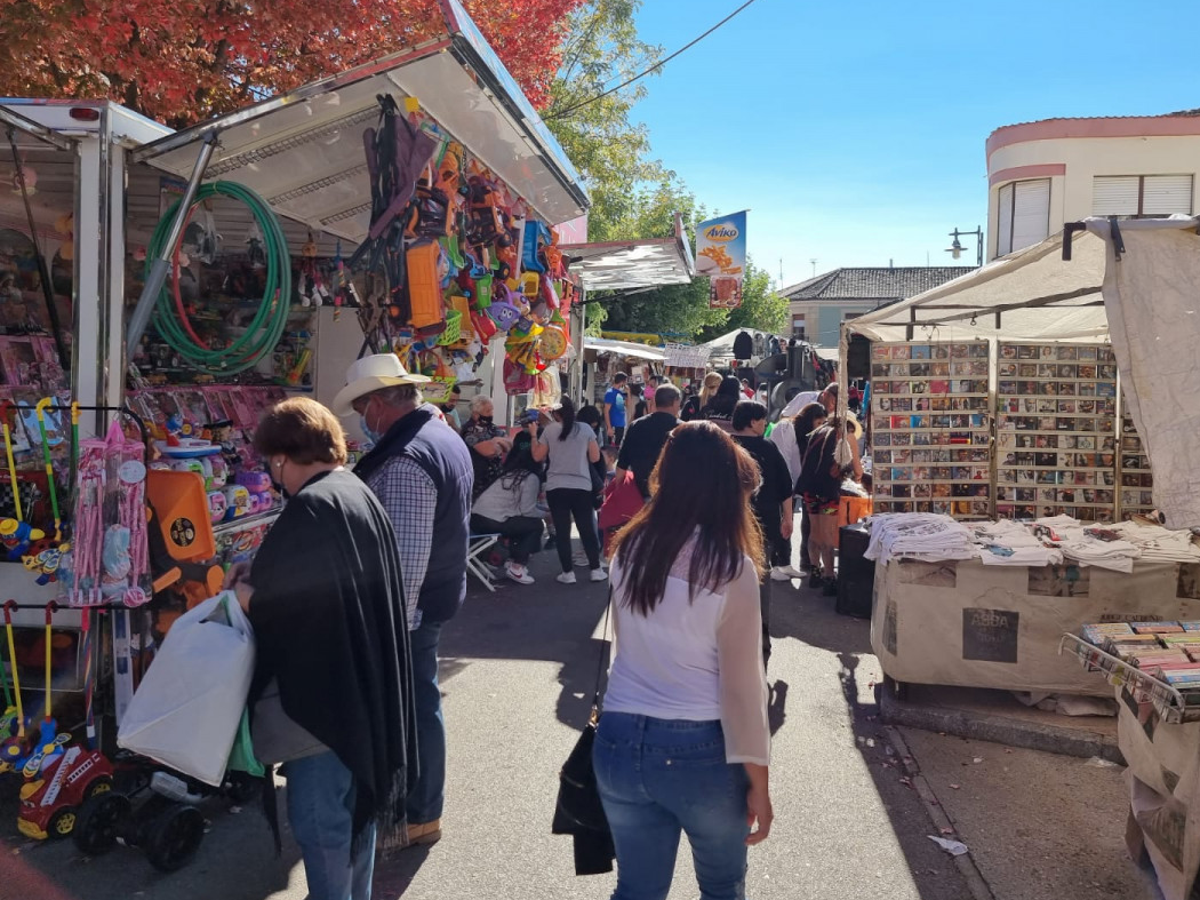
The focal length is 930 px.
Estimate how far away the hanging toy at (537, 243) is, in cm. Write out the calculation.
Edges: (538, 220), (533, 271)
Real size: about 37.5 cm
Size in pixels = sqrt((538 - 533)^2 + (271 - 220)^2) = 51 px
Depth = focal length * real size / size in pixels = 930 * 37.5 / 51 = 683.8 cm
